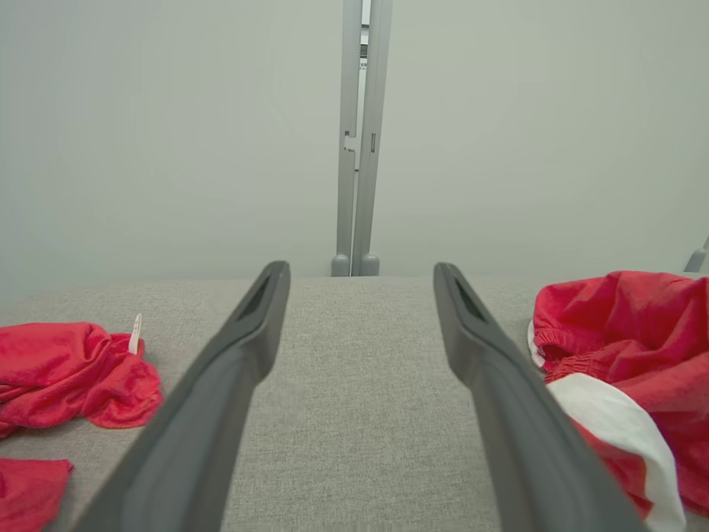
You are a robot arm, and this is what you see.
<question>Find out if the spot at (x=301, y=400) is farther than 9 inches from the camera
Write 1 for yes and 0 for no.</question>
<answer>1</answer>
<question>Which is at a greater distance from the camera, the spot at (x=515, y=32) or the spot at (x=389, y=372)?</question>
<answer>The more distant is the spot at (x=515, y=32).</answer>
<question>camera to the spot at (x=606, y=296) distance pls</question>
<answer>The spot at (x=606, y=296) sits about 12.2 inches away.</answer>
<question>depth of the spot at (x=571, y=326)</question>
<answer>Depth: 13.4 inches.</answer>
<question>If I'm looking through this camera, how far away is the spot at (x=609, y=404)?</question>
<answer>7.2 inches, roughly.</answer>
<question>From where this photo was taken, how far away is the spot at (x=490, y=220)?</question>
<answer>32.3 inches or so.</answer>
